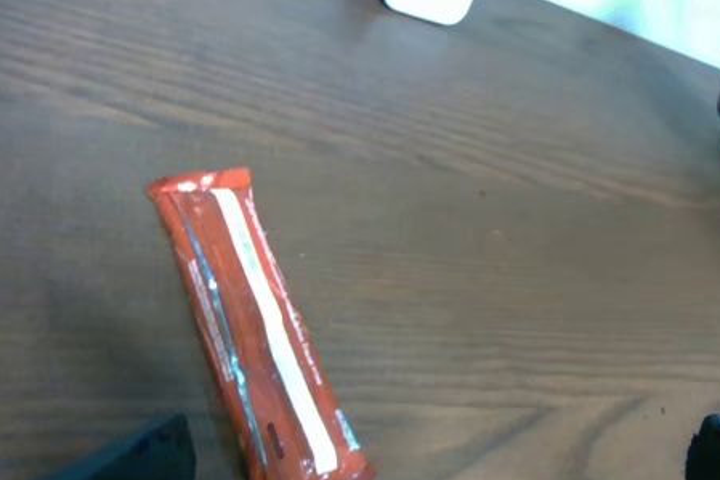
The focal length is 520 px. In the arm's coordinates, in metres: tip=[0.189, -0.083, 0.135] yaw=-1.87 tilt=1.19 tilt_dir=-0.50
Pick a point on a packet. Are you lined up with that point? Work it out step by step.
Packet: pixel (308, 467)
Spot straight below the gripper: below the picture
Error right in the picture ≈ 0.007 m
Error up in the picture ≈ 0.034 m
Picture right, in the arm's axes = (cos(yaw), sin(yaw)) = (cos(-1.87), sin(-1.87)) = (-0.295, -0.956)
Picture up, in the arm's axes = (-sin(yaw), cos(yaw)) = (0.956, -0.295)
Move = error right · picture right + error up · picture up = 0.007 · (-0.295, -0.956) + 0.034 · (0.956, -0.295) = (0.030, -0.017) m
New position = tip + move = (0.189, -0.083) + (0.030, -0.017) = (0.219, -0.100) m
Length of the move = √(0.030² + (-0.017)²) = 0.034 m
Lined up (within 0.02 m)? 0.034 ≥ 0.02, so no
